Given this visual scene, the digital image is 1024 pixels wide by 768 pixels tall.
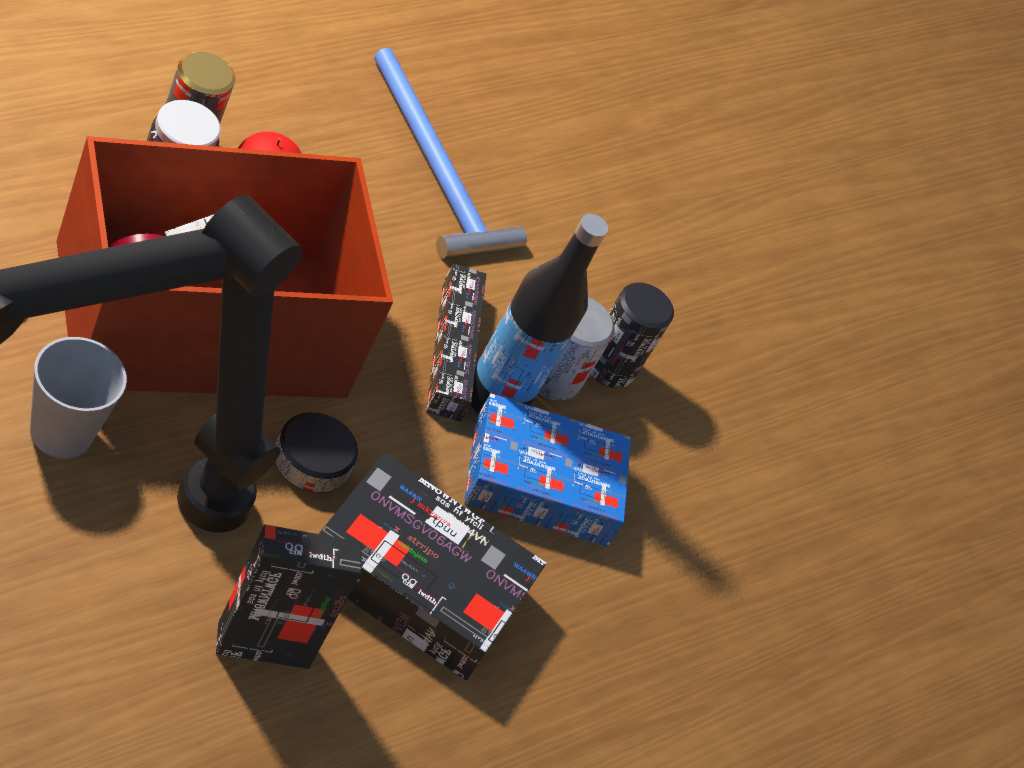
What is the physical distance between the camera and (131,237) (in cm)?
232.2

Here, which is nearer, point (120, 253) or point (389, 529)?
point (120, 253)

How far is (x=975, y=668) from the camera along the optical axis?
2.49m

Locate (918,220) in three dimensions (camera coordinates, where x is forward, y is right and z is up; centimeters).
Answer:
(293.2, 54.2, 21.8)

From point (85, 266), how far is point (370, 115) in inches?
36.36

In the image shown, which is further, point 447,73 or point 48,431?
point 447,73

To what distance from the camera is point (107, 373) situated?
221.8 cm

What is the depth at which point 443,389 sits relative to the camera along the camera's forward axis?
241.3 centimetres

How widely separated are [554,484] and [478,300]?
26.2cm

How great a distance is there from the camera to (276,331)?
228.3cm

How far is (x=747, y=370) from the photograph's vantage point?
2.65 metres

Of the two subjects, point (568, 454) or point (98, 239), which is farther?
point (568, 454)

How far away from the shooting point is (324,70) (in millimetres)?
2710

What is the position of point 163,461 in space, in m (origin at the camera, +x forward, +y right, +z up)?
(2.273, -0.361, -0.080)

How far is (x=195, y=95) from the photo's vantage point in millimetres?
2451

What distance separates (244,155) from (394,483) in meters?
0.39

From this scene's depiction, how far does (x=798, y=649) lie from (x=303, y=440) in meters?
0.59
